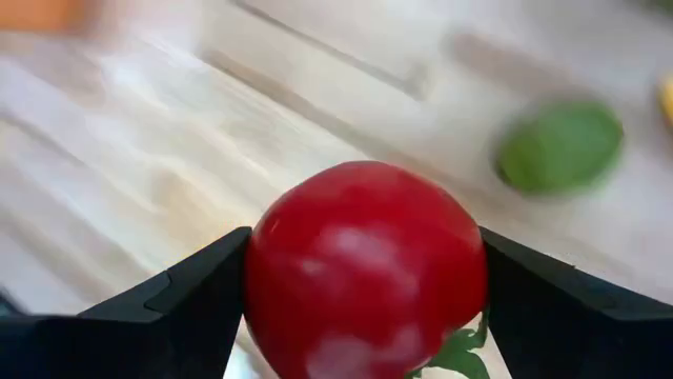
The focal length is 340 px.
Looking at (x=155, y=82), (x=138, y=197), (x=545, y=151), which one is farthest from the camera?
(x=138, y=197)

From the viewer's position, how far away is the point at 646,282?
0.17m

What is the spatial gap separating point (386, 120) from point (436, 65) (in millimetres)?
41

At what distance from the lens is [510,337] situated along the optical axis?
0.09 m

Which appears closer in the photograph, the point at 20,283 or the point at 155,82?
the point at 155,82

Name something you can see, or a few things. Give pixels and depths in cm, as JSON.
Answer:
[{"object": "round red tomato", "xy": [363, 268], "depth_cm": 7.3}]

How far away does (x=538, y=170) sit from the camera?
0.15m

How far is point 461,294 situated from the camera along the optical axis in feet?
0.25

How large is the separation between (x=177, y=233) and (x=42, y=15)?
7.26 inches

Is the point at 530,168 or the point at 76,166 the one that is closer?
the point at 530,168

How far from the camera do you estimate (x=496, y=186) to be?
0.19 meters

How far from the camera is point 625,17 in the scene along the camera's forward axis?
0.531ft

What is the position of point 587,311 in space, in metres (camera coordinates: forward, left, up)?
(0.064, -0.048, -0.024)

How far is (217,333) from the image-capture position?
0.08m

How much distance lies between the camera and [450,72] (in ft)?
0.63

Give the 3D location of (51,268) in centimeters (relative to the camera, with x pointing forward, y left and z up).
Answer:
(33.4, 28.1, -8.2)

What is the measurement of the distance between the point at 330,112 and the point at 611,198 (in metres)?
0.16

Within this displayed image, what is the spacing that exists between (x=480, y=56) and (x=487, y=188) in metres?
0.07
